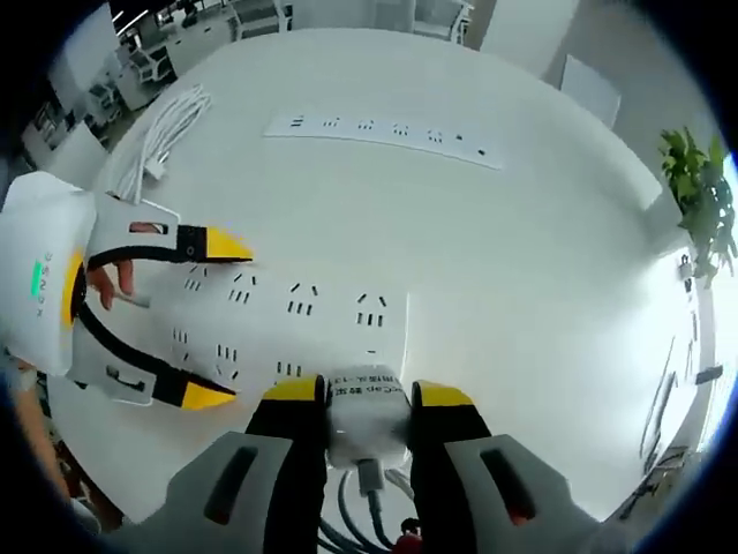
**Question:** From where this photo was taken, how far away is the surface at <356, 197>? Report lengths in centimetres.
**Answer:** 21.3 centimetres.

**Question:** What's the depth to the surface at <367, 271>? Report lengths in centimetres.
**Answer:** About 19.1 centimetres.

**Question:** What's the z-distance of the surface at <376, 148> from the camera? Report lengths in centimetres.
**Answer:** 23.6 centimetres or so.

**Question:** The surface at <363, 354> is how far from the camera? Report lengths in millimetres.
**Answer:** 145 millimetres or so.

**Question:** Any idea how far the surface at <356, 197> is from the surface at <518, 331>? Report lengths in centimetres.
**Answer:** 18.9 centimetres

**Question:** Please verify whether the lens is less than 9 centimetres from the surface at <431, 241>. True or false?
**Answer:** false

